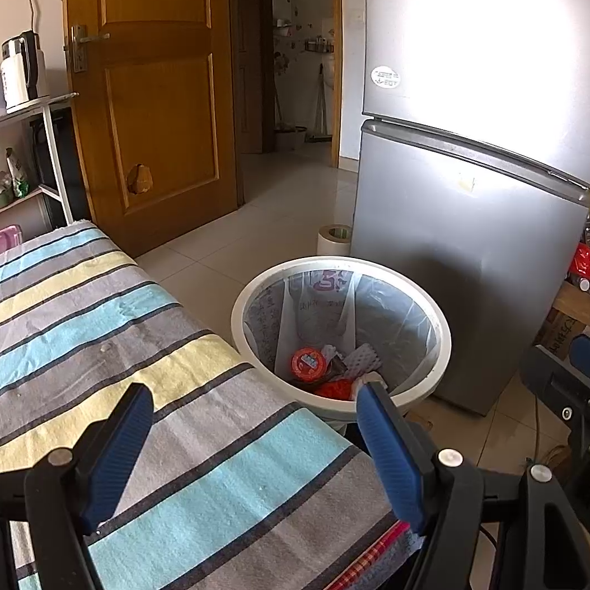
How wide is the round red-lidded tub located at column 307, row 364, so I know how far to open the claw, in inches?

About 2.1 in, judging by the image.

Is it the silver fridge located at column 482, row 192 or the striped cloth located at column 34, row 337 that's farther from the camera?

Probably the silver fridge.

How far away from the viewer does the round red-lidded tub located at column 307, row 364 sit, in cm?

Maybe 45.7 cm.

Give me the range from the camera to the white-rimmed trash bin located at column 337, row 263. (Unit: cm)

Roughly 45.3 cm from the viewpoint.

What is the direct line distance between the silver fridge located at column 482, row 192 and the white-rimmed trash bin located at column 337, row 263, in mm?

That's roughly 331 mm.

